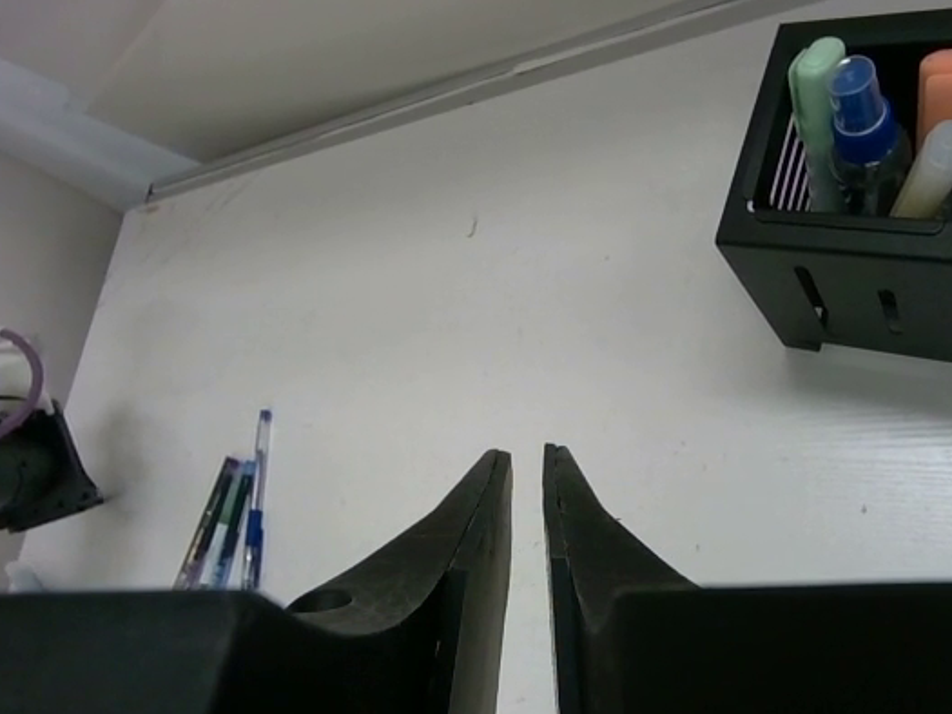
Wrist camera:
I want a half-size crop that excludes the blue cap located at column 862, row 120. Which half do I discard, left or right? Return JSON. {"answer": "right"}
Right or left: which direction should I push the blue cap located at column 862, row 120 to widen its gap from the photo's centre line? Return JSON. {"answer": "right"}
